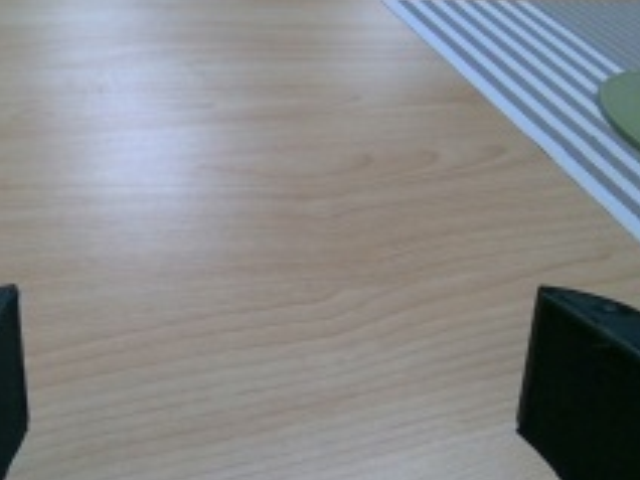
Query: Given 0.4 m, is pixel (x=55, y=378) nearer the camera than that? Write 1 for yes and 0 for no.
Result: 1
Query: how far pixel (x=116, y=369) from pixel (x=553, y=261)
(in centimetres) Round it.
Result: About 22 cm.
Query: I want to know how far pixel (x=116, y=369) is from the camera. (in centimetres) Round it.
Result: I'd estimate 23 cm.
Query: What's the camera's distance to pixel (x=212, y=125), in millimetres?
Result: Approximately 365 mm.
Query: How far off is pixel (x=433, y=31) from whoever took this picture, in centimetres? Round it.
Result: 53 cm or so.
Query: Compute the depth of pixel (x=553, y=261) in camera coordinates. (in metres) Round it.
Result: Around 0.34 m.
